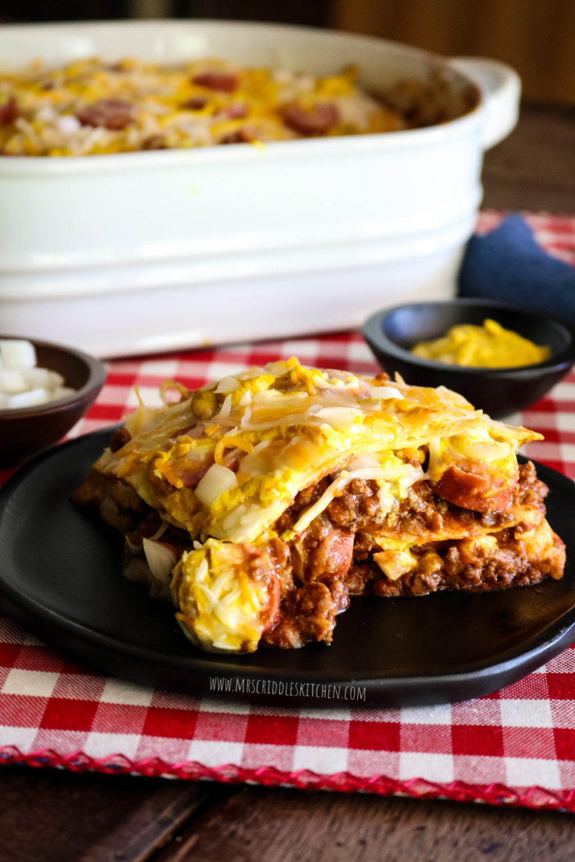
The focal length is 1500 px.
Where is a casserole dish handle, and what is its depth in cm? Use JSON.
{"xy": [493, 95], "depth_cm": 62.0}
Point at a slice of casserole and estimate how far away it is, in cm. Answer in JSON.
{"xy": [318, 500], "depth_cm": 38.0}
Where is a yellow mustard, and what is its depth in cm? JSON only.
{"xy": [482, 347], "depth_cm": 53.5}
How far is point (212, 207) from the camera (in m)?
0.541
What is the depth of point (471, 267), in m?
0.625
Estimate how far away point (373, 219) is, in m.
0.573
